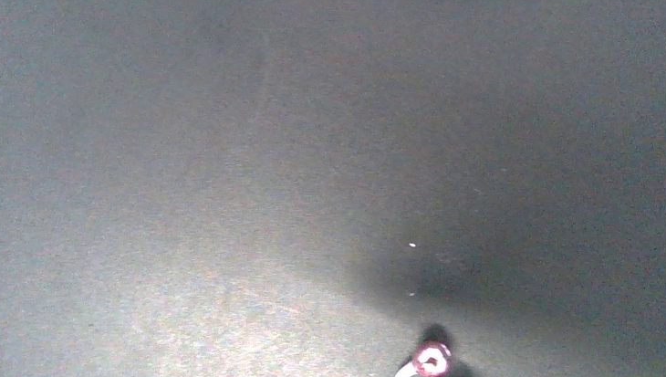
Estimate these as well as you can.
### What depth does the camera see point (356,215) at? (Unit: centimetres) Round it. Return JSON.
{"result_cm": 15}

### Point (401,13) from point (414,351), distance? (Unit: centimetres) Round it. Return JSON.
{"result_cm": 13}

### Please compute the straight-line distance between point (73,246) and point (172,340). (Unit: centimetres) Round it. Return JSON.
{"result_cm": 6}

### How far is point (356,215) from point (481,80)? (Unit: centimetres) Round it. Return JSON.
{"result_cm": 7}

